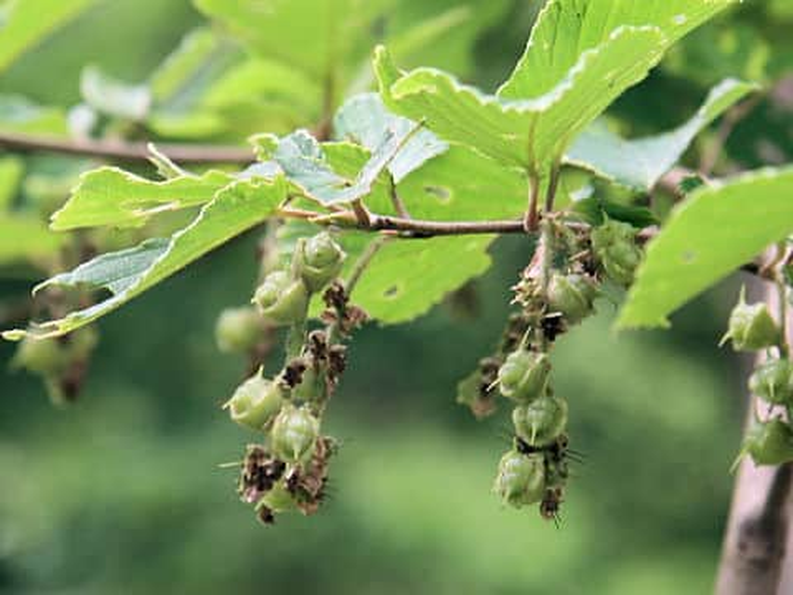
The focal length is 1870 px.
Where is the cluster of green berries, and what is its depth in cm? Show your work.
Position in the image: (531, 347)
Endpoints: (508, 503), (580, 232)
Size in the image = sqrt((580 - 508)**2 + (503 - 232)**2) = 280 px
Physical size ~ 3.6 cm
Distance from the camera = focal length * physical size / size in the image = 1870 * 3.6 / 280 = 24.0 cm
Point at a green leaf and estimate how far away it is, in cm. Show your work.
Position in the image: (521, 118)
Endpoints: (395, 111), (660, 55)
Size in the image = sqrt((660 - 395)**2 + (111 - 55)**2) = 271 px
Physical size ~ 3.4 cm
Distance from the camera = focal length * physical size / size in the image = 1870 * 3.4 / 271 = 23.5 cm
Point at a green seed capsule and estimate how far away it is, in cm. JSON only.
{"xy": [617, 250], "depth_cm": 23.9}
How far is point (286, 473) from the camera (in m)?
0.24
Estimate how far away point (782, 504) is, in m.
0.29
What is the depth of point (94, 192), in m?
0.25
